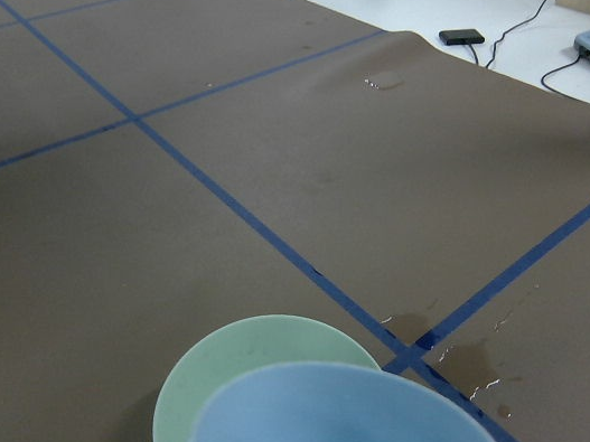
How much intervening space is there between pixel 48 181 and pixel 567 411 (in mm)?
480

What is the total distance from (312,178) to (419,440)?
0.36 metres

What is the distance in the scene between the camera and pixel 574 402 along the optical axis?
0.32 meters

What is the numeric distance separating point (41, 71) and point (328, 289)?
0.57 metres

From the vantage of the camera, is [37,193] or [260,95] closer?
[37,193]

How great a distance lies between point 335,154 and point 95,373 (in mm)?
320

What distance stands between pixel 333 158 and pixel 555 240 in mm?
221

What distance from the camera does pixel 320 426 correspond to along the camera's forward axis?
0.541ft

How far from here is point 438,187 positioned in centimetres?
49.5

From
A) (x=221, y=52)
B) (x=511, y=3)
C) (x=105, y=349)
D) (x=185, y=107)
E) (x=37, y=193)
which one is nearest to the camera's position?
(x=105, y=349)

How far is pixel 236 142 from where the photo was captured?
56.6 centimetres

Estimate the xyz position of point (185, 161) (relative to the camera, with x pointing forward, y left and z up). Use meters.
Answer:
(0.536, 0.114, 0.062)

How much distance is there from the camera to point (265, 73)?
2.330ft

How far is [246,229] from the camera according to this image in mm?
449

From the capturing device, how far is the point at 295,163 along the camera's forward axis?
0.53 meters

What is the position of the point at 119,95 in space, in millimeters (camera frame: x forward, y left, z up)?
(662, 226, 161)

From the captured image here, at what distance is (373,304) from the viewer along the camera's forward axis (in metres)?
0.38

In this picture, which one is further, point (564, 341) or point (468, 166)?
point (468, 166)

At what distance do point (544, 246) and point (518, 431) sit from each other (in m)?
0.18

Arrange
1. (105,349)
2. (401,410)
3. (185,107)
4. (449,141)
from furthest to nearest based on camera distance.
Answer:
(185,107)
(449,141)
(105,349)
(401,410)

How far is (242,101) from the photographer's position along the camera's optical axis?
644 mm

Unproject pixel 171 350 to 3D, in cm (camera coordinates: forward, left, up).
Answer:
(34.9, 8.4, -8.9)

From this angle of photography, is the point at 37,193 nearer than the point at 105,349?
No
